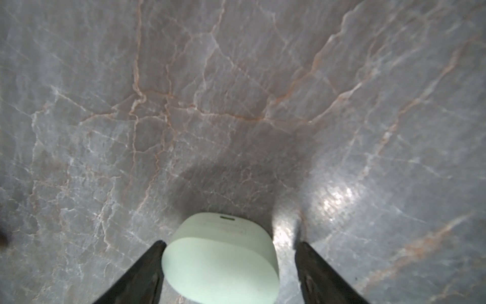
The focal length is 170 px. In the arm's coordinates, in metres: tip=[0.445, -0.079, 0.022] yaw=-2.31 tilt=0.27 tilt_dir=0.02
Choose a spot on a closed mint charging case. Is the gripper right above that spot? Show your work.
Closed mint charging case: pixel (221, 258)
Where the gripper would land: (231, 249)
Error right in the image ~ -0.002 m
Error up in the image ~ 0.009 m (measured in the arm's xy plane; from this camera angle, the point appears below the landing spot)
Image right, in the arm's axes = (cos(yaw), sin(yaw)) = (cos(-2.31), sin(-2.31)) = (-0.674, -0.739)
Image up, in the arm's axes = (-sin(yaw), cos(yaw)) = (0.739, -0.674)
Move = error right * image right + error up * image up = -0.002 * (-0.674, -0.739) + 0.009 * (0.739, -0.674) = (0.008, -0.005) m
New position = tip + move = (0.445, -0.079) + (0.008, -0.005) = (0.453, -0.084) m
Length of the move = sqrt(0.008**2 + (-0.005)**2) = 0.009 m
Lined up (within 0.02 m)? 0.009 < 0.02, so yes
